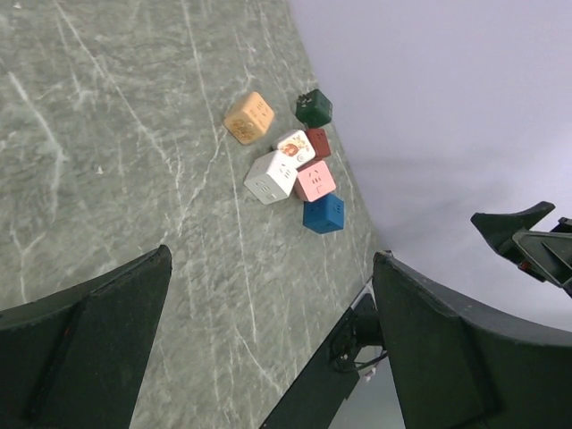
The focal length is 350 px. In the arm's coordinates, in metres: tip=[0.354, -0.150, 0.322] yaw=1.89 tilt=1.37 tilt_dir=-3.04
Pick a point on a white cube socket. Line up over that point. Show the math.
White cube socket: at (271, 178)
Where the gripper would land: (51, 312)
Gap right in the image ≈ 0.241 m
Gap up in the image ≈ 0.228 m
Image right, in the arm's axes = (cos(yaw), sin(yaw)) = (cos(1.89), sin(1.89)) = (-0.314, 0.949)
Image up, in the arm's axes = (-sin(yaw), cos(yaw)) = (-0.949, -0.314)
Move = gap right · image right + gap up · image up = 0.241 · (-0.314, 0.949) + 0.228 · (-0.949, -0.314) = (-0.292, 0.157) m
Goal = tip + move = (0.354, -0.150) + (-0.292, 0.157) = (0.062, 0.007) m
Length of the move = √((-0.292)² + 0.157²) = 0.332 m
Lined up to begin with (within 0.02 m)? 0.332 ≥ 0.02, so no
